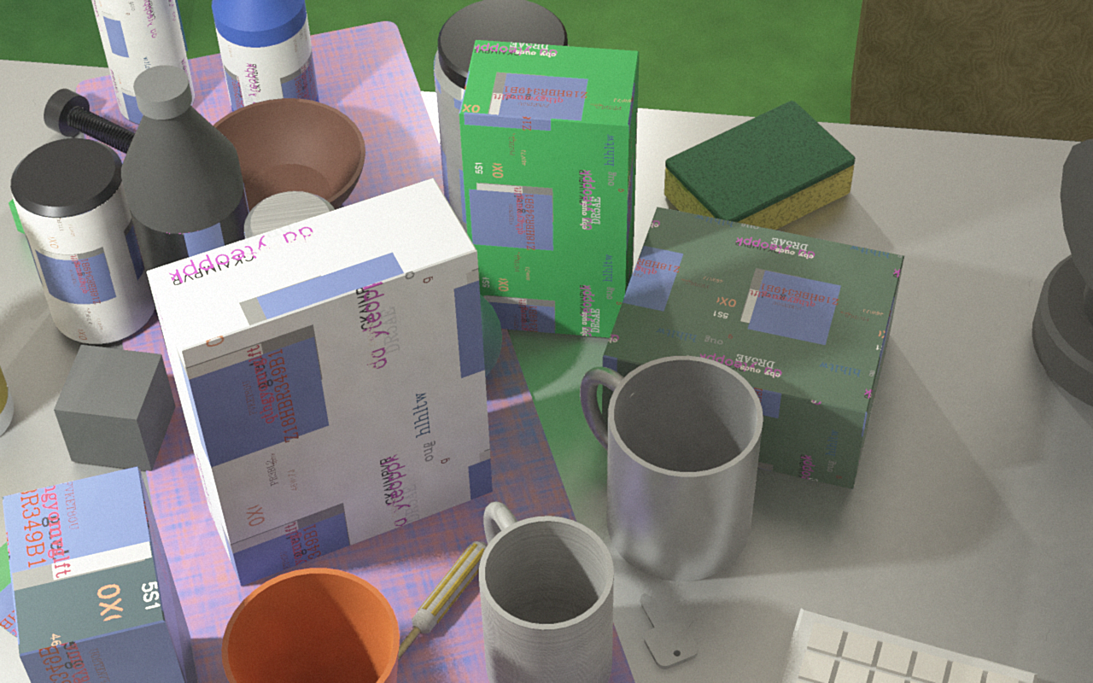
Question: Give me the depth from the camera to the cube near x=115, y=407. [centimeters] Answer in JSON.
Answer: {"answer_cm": 108.2}

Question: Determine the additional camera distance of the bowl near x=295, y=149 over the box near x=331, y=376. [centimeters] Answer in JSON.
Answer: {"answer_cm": 31.2}

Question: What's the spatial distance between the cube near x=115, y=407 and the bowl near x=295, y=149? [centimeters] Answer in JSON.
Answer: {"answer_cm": 26.8}

